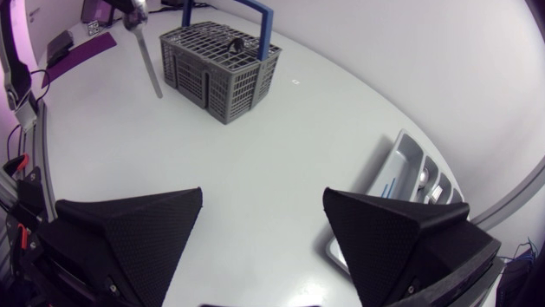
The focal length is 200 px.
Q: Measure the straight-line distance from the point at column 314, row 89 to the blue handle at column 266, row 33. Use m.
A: 0.270 m
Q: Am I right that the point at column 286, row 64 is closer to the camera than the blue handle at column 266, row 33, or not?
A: no
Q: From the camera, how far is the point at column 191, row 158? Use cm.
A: 30.3 cm
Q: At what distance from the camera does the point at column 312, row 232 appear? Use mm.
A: 278 mm
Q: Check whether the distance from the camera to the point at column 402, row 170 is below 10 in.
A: no
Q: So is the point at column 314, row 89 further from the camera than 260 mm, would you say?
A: yes
